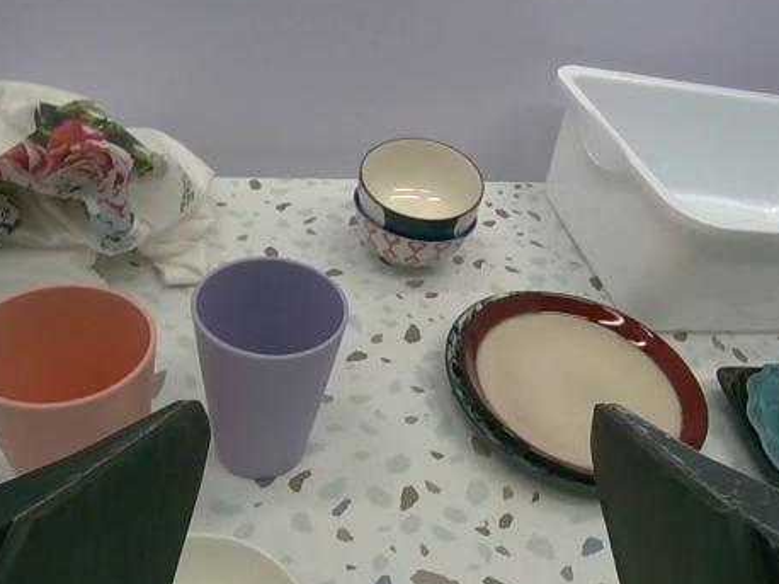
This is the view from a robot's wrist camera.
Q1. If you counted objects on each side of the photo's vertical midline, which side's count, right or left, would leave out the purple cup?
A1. right

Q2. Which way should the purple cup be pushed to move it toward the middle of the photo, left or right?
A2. right

